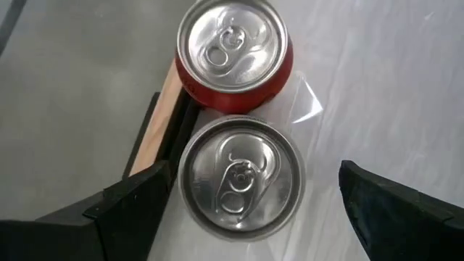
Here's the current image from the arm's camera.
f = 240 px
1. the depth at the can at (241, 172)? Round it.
10 cm
